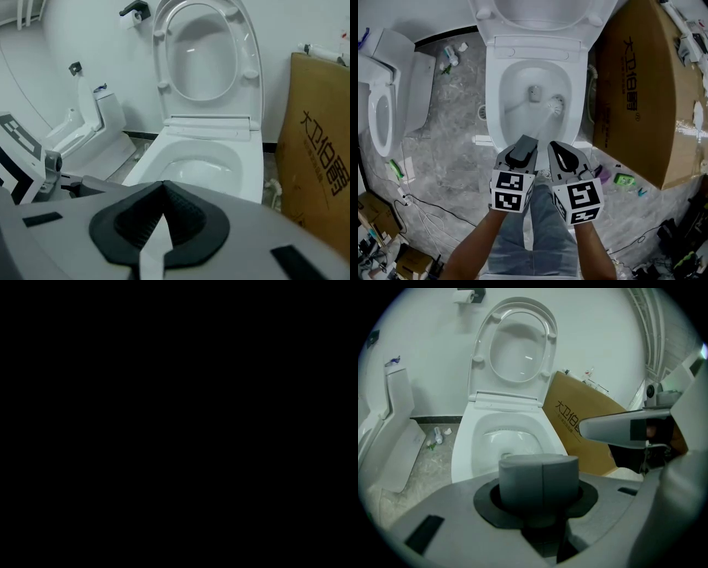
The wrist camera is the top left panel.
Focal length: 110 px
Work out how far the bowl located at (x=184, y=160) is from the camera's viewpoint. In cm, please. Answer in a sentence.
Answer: The range from the camera to the bowl located at (x=184, y=160) is 47.7 cm.
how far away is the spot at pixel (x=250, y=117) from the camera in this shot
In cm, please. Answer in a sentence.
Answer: In this image, the depth of the spot at pixel (x=250, y=117) is roughly 35.0 cm.
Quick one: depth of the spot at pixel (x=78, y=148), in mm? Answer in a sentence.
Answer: Looking through the camera, the spot at pixel (x=78, y=148) is about 644 mm away.
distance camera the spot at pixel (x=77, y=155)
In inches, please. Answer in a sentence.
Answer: The z-distance from the camera to the spot at pixel (x=77, y=155) is 25.6 in.
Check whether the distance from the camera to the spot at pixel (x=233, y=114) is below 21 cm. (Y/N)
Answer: N.
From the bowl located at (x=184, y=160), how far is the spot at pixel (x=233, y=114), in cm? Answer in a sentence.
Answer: In the real scene, the bowl located at (x=184, y=160) and the spot at pixel (x=233, y=114) are separated by 25.6 cm, point to point.
